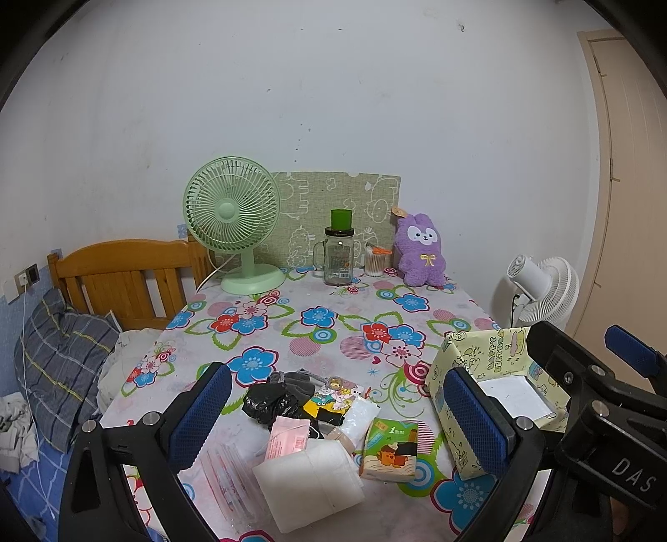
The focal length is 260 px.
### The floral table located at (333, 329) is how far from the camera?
18.4 in

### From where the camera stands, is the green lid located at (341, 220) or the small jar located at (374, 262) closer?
The green lid

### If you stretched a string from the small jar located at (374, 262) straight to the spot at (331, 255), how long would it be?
5.5 in

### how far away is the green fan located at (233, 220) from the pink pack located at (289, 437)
16.3 in

